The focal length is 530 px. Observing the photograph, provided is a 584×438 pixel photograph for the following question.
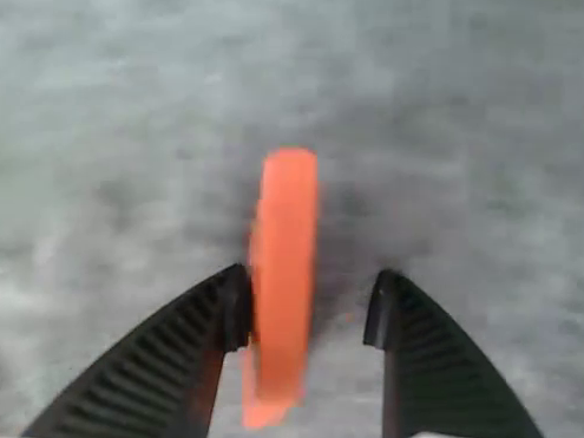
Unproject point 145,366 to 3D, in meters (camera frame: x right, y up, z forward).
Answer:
(-0.025, -0.025, 0.093)

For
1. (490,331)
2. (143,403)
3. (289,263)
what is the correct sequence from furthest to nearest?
1. (490,331)
2. (289,263)
3. (143,403)

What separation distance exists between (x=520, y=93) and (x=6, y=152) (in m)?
0.107

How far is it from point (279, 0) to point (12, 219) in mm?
74

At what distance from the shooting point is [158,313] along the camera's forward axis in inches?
4.11

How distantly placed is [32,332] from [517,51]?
124mm

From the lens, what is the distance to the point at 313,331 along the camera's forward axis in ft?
0.422

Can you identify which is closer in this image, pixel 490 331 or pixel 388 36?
pixel 388 36

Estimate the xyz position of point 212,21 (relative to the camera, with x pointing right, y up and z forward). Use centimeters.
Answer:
(-1.5, 3.8, 10.2)

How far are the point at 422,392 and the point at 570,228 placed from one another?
55mm

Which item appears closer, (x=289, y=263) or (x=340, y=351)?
(x=289, y=263)

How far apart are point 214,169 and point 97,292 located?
4.1 cm

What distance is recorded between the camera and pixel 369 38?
103 mm

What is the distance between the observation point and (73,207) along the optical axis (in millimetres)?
116

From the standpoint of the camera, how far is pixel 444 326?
105mm

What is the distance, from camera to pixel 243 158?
112mm

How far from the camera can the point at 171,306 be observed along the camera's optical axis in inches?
4.19

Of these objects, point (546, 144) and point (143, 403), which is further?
point (546, 144)

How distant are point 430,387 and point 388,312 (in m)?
0.020

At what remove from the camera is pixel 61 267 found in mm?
122

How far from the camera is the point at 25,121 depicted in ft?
0.357

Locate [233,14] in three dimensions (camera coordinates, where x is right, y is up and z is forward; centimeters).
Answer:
(-1.1, 3.9, 10.1)

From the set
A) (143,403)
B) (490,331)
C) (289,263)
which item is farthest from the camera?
(490,331)
